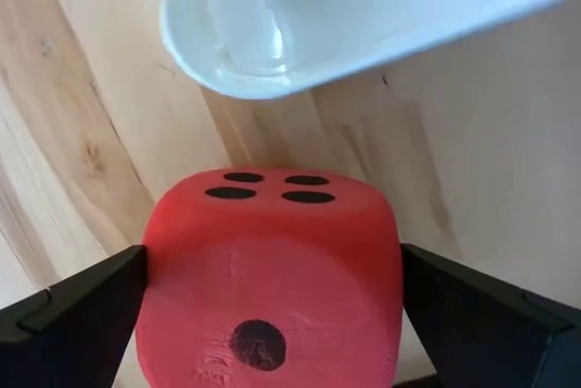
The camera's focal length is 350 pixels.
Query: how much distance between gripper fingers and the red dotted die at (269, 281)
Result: about 0.015 m
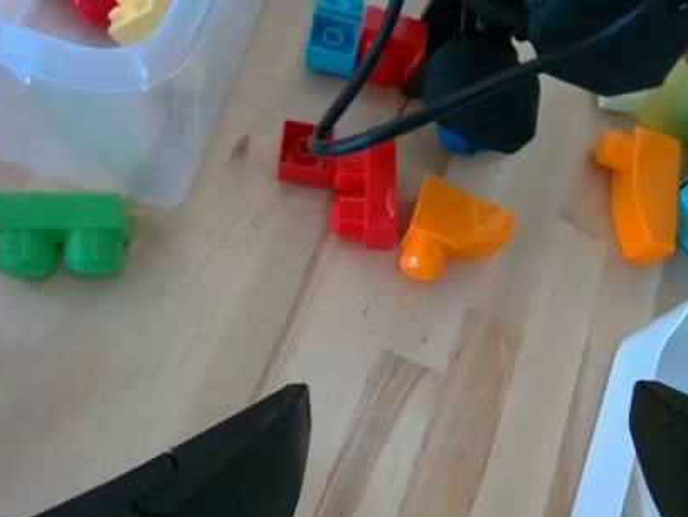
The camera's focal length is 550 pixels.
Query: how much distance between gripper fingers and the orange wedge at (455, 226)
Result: about 0.236 m
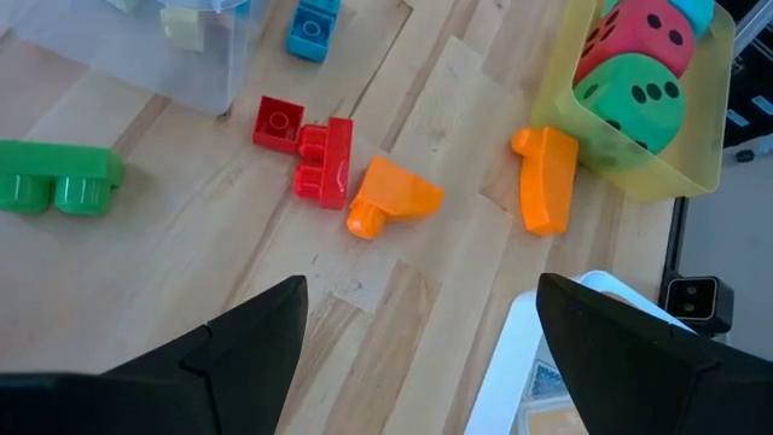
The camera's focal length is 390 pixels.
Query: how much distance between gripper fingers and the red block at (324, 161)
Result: about 0.195 m
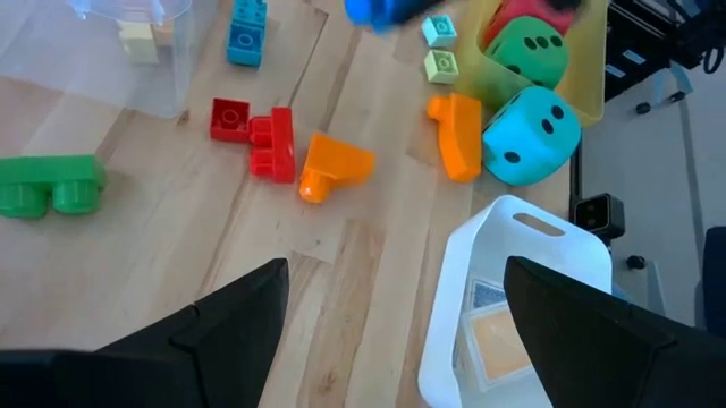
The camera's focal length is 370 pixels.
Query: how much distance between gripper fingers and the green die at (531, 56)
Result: about 0.393 m
